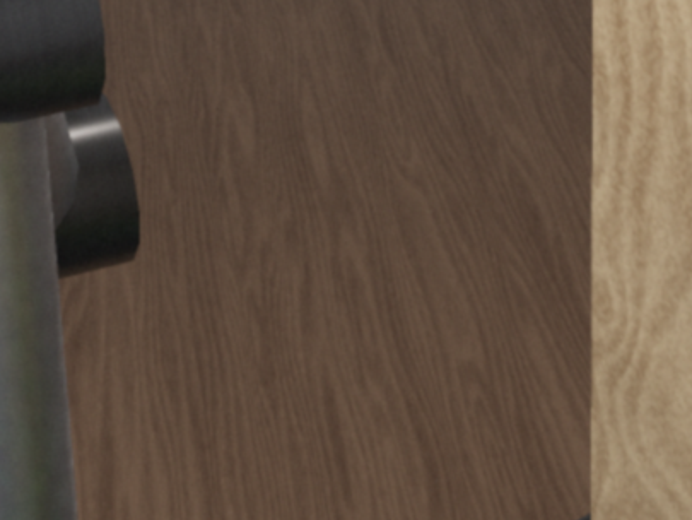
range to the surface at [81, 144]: 116.1 cm
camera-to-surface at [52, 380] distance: 102.2 cm
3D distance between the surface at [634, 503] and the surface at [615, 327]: 7.6 cm
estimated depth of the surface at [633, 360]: 90.9 cm
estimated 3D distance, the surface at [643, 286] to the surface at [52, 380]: 27.7 cm
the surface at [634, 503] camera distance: 93.9 cm
